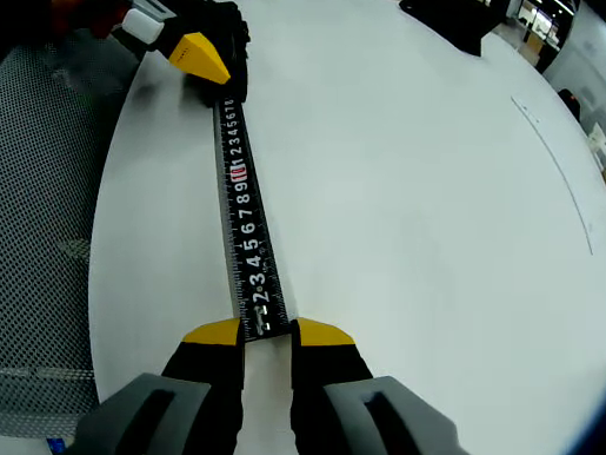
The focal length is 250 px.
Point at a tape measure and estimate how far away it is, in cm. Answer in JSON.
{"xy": [254, 278], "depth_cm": 11.7}
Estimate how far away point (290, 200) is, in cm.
16.2
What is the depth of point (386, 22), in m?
0.337
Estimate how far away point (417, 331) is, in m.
0.115
